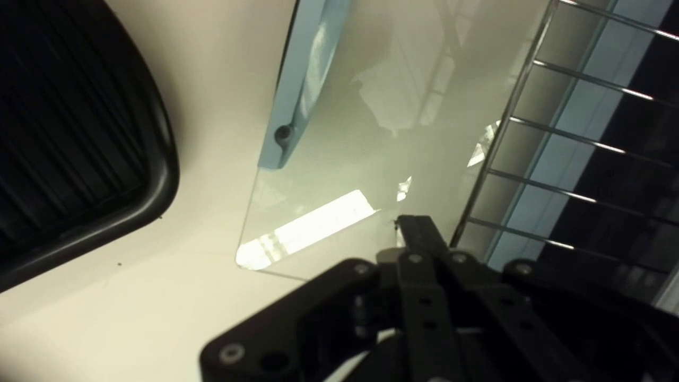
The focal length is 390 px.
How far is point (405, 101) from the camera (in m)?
0.22
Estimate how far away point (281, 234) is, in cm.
24.3
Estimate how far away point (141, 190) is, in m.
0.21
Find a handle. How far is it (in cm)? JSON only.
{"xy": [316, 27], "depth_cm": 16.0}
